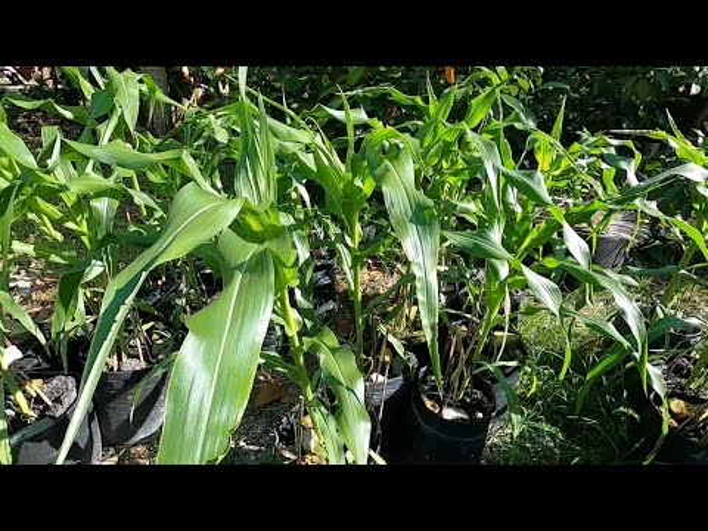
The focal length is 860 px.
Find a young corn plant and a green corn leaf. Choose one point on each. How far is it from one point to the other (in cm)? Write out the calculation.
Young corn plant: pixel (232, 310), depth ≈ 160.8 cm
Green corn leaf: pixel (126, 283), depth ≈ 161.9 cm
Offset across the image ≈ 20.7 cm
Depth offset = 161.9 - 160.8 = 1.1 cm
Straight-line distance = √(offset across the image² + depth offset²) = √(20.7² + 1.1²) = 20.7 cm
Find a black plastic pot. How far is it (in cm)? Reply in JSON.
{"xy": [444, 431], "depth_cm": 270.4}
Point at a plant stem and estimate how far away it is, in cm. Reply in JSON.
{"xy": [357, 292], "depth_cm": 241.5}
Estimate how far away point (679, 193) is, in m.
3.900
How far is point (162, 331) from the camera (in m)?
3.218
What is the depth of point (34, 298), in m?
3.721
